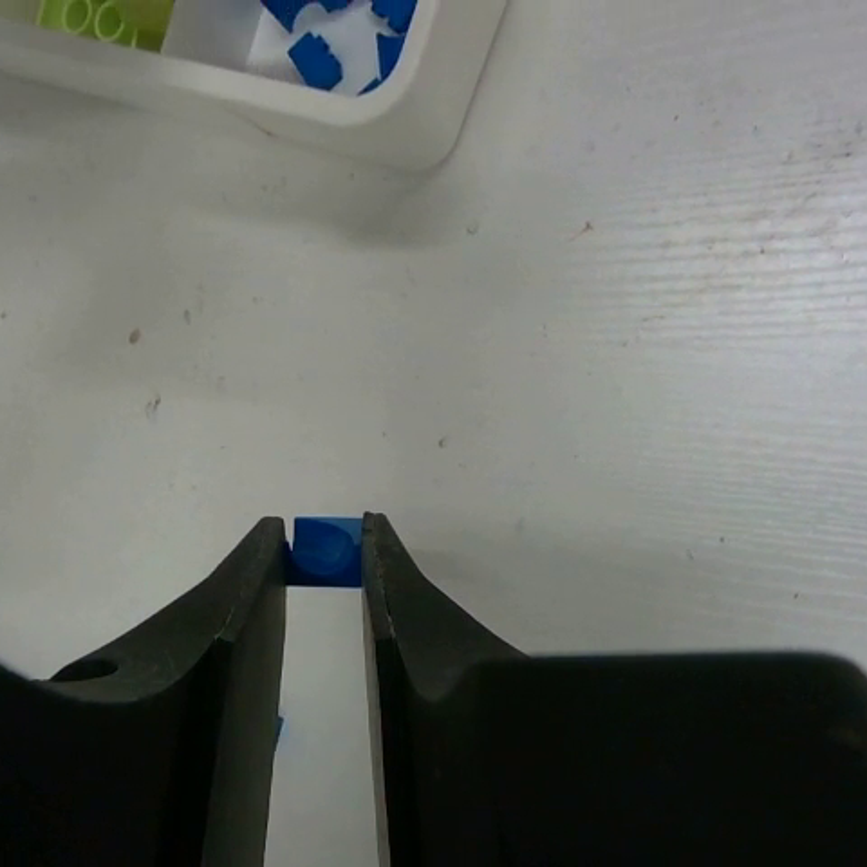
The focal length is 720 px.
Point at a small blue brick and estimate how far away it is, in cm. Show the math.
Pixel: (329, 542)
Endpoints: (324, 585), (326, 518)
Size in the image = √((326 - 324)² + (585 - 518)²) = 67 px
Real size ≈ 1.3 cm
Depth = focal length × real size / size in the image = 720 × 1.3 / 67 = 14.0 cm
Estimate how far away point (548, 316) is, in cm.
20.1
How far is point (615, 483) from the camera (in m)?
0.194
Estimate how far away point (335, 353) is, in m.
0.229
